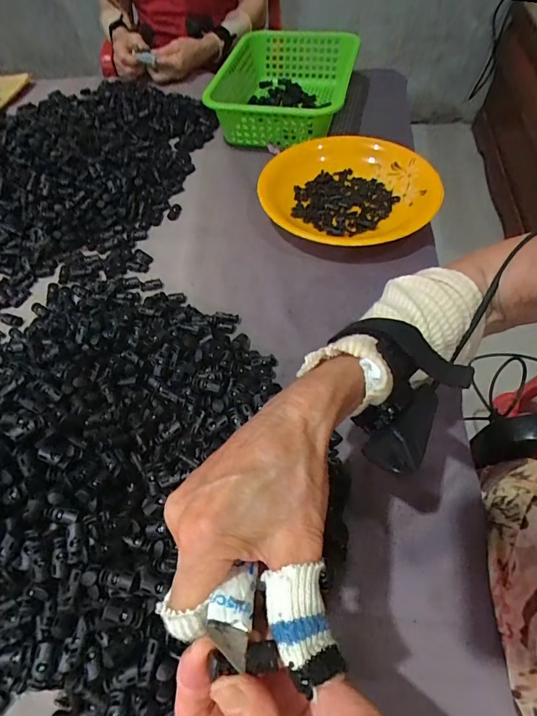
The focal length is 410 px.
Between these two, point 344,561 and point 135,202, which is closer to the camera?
point 344,561

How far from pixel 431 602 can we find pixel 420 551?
37mm

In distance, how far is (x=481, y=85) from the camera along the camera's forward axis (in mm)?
1578

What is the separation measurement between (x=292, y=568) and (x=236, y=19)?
107.9 centimetres

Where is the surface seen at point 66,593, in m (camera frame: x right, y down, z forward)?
(-0.145, 0.168, 0.291)

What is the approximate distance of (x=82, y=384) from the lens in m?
0.393

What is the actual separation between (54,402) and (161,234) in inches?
11.74

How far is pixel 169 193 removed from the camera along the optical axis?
2.023 feet

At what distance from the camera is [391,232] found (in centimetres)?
51.0

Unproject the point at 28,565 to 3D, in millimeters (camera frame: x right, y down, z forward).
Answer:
(-177, 153, 300)

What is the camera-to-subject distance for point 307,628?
0.534ft

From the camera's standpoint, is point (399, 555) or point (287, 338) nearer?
point (399, 555)

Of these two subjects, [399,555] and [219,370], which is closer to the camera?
[399,555]

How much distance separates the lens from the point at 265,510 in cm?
17.7

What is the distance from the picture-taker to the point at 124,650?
27.5cm

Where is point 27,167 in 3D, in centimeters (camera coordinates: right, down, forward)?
(-34.6, -27.3, 58.3)

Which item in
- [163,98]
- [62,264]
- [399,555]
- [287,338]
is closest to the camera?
[399,555]

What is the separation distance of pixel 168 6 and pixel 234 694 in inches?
45.14

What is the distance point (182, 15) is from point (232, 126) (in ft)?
1.316

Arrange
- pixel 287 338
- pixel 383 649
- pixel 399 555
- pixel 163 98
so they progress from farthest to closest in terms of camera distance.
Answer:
pixel 163 98 → pixel 287 338 → pixel 399 555 → pixel 383 649

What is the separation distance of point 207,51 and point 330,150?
42.7 centimetres

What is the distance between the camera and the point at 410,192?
22.91 inches

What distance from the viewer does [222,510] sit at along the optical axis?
17.4cm
